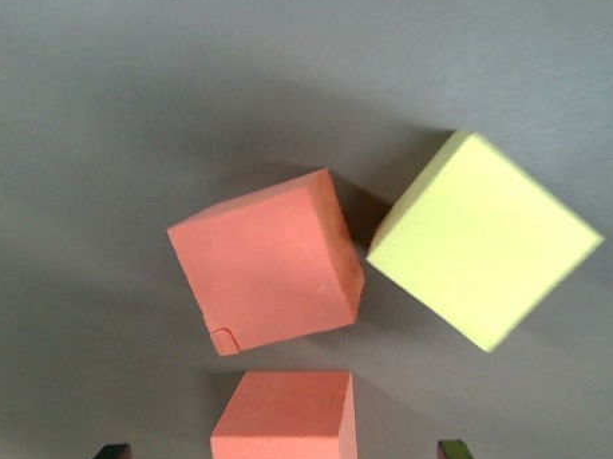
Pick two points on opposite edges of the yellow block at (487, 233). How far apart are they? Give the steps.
Real size: about 5.9 cm
Edge pixels: (428, 306), (533, 179)
Size in pixels = sqrt((533 - 428)^2 + (306 - 179)^2) = 165 px
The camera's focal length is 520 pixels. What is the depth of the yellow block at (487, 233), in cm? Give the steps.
Distance from the camera = focal length * real size / size in pixels = 520 * 5.9 / 165 = 18.6 cm
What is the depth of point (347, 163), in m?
0.249
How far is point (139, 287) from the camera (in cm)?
28.2
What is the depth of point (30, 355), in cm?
30.3
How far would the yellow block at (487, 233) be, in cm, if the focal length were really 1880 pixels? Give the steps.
Distance from the camera = focal length * real size / size in pixels = 1880 * 5.9 / 165 = 67.2 cm
